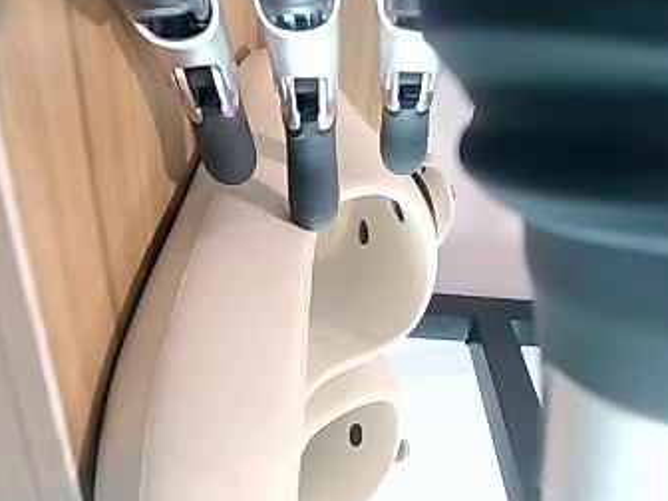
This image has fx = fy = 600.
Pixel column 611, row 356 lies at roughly 6.1 cm from the camera.
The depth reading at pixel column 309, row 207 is 12.0 cm.
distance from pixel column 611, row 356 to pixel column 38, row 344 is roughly 6.5 cm
